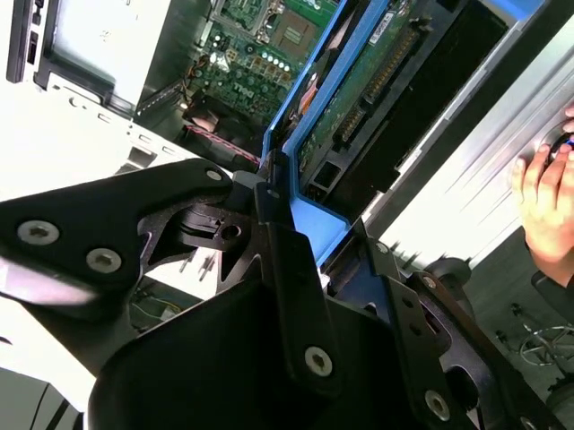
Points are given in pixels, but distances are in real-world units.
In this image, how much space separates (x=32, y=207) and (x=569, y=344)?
2136 millimetres

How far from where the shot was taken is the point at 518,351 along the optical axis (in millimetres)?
1719

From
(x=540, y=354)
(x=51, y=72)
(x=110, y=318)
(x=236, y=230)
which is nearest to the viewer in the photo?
(x=110, y=318)

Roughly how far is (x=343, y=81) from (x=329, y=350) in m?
0.10

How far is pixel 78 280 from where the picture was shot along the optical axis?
62 mm

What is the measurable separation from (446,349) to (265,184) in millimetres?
77

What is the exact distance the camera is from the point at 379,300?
0.332 feet

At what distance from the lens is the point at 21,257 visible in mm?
61

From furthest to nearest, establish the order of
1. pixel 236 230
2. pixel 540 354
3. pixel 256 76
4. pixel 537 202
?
pixel 540 354
pixel 537 202
pixel 256 76
pixel 236 230

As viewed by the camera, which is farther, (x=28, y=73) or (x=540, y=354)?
(x=540, y=354)

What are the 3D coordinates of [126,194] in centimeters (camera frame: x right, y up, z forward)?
(-3.8, 0.4, 8.5)

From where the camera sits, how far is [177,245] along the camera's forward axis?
104mm

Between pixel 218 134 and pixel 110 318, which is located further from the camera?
pixel 218 134

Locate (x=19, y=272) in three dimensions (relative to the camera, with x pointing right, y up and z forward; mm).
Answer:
(-46, -10, 61)

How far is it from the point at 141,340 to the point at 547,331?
2066mm

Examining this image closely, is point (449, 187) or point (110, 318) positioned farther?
point (449, 187)

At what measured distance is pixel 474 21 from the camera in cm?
10.3

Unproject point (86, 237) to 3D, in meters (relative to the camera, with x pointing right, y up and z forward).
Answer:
(-0.039, -0.005, 0.070)

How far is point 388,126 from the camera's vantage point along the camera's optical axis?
0.397 ft

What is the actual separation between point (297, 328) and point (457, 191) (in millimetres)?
508

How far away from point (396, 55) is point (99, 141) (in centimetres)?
50.0

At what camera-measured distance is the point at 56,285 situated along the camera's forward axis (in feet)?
0.20

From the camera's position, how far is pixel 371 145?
4.92 inches
